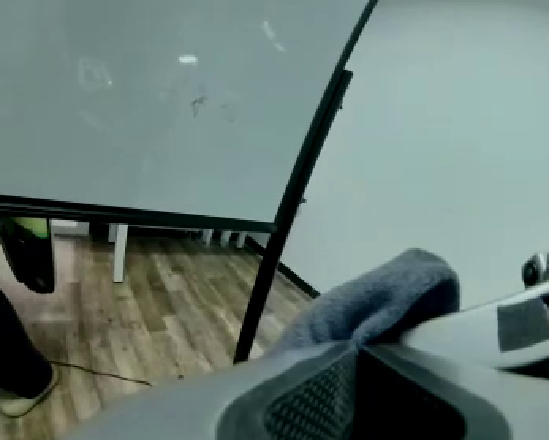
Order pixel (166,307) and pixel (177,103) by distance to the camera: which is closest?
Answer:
pixel (177,103)
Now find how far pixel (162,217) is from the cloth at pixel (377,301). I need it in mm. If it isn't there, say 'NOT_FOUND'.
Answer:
230
